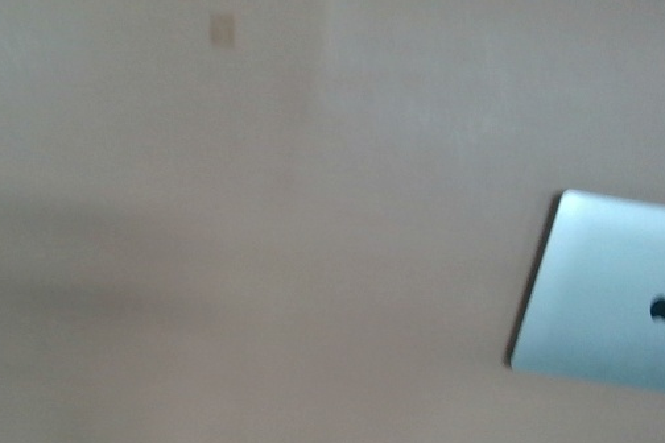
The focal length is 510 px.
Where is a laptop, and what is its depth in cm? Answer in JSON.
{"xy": [601, 321], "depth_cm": 58.6}
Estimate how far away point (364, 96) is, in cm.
52.0
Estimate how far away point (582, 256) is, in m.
0.565
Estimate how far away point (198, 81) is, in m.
0.515
